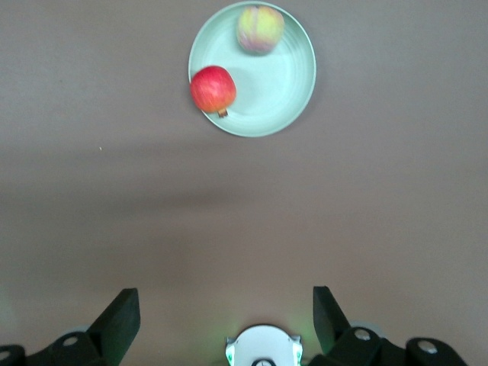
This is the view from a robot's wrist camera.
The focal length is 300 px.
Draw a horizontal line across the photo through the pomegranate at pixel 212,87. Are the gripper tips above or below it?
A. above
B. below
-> B
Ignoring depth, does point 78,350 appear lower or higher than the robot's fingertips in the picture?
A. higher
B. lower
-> B
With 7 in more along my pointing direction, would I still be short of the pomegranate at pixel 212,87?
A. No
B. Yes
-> B
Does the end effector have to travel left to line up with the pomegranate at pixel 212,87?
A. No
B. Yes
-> B
